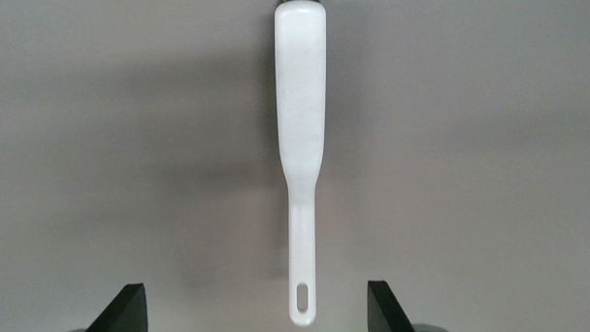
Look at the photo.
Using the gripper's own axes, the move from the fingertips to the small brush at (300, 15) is 25 millimeters right, 145 millimeters up and 124 millimeters forward.
